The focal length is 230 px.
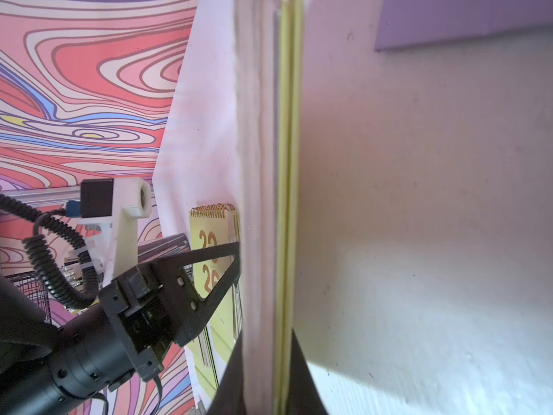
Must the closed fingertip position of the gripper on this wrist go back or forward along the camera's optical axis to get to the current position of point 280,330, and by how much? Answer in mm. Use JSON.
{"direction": "back", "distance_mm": 37}

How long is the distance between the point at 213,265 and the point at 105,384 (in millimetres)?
141

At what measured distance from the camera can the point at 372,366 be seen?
0.14 meters

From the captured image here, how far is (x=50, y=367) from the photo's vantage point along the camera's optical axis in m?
0.16

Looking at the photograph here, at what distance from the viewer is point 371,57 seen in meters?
0.11

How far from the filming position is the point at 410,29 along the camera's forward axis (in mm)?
96

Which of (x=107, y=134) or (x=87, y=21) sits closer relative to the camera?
(x=87, y=21)

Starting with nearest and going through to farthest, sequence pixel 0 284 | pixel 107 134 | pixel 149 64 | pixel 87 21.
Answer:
pixel 0 284 < pixel 87 21 < pixel 149 64 < pixel 107 134

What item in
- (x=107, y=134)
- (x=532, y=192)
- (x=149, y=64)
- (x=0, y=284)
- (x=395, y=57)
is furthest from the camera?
(x=107, y=134)

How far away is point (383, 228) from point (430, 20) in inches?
3.19

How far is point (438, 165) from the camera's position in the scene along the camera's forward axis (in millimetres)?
95

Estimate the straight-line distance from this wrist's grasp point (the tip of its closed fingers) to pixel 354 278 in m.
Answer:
0.06

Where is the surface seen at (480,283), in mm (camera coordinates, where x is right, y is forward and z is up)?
(77, 89, -27)

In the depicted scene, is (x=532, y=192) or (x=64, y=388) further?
(x=64, y=388)

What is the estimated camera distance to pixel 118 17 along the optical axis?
0.885 feet

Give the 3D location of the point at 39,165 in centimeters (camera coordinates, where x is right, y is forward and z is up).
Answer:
(-53.8, 51.0, 8.8)

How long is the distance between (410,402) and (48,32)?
18.32 inches

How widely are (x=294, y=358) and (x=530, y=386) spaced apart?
0.08 meters

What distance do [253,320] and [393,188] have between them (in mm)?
88

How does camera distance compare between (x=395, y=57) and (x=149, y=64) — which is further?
(x=149, y=64)

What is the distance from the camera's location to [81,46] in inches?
11.42

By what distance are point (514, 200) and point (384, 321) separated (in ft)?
0.25

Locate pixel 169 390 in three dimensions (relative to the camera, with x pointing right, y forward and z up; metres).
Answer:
(-0.312, 0.667, -0.496)

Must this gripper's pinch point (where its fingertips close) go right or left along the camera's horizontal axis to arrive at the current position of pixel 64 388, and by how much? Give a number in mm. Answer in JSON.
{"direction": "left", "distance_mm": 154}

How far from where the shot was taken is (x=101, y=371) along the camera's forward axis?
0.549 ft

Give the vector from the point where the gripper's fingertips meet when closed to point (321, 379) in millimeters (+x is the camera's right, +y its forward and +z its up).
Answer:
(36, 79, -69)

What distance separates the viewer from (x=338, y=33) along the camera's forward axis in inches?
4.81
